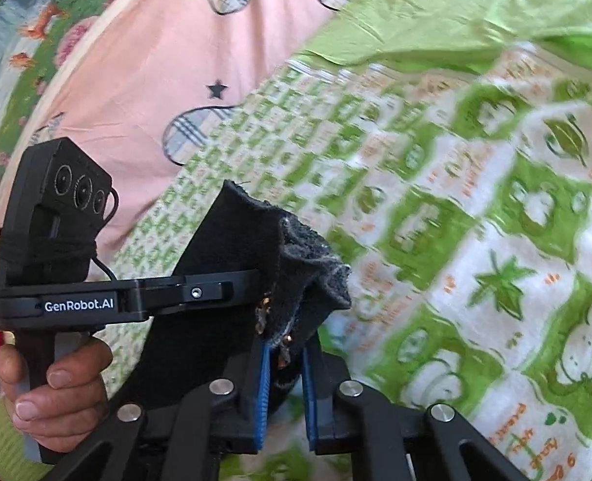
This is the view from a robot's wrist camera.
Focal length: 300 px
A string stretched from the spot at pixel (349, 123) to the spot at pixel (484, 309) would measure 218mm.
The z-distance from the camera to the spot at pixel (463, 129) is 135mm.
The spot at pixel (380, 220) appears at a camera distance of 152mm.
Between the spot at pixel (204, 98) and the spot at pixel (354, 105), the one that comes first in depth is the spot at pixel (354, 105).
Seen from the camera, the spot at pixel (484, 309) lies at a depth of 88mm.
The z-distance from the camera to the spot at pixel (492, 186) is 110mm.
